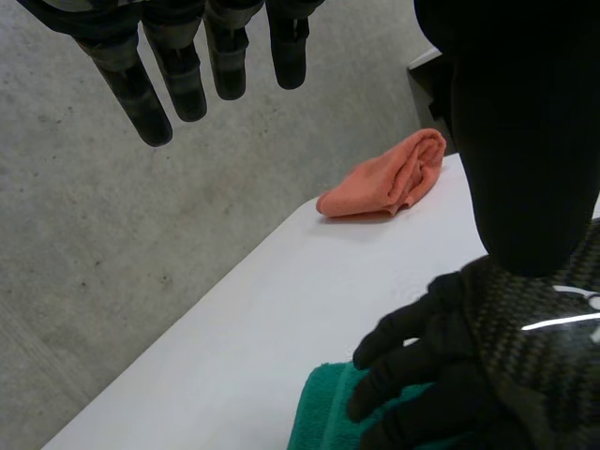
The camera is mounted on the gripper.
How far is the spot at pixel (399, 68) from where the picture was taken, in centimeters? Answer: 155.7
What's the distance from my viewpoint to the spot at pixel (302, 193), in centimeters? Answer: 99.3
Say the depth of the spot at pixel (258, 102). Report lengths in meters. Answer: 0.927
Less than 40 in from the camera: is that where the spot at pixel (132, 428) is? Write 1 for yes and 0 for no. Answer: 1
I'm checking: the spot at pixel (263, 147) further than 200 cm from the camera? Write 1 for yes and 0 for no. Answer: 0
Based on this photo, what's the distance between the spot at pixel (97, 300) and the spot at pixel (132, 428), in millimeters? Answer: 241
